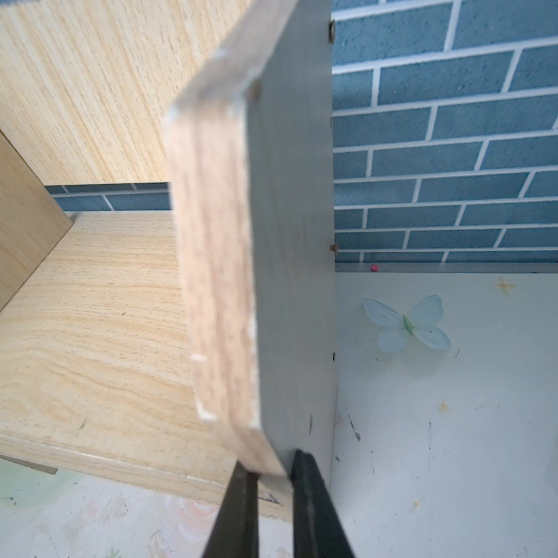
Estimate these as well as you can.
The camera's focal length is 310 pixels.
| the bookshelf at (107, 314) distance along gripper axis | 9.4 centimeters |
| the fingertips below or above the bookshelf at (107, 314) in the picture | Below |
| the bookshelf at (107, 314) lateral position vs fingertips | Left 9.4 centimeters |
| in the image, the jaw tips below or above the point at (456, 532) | Above |
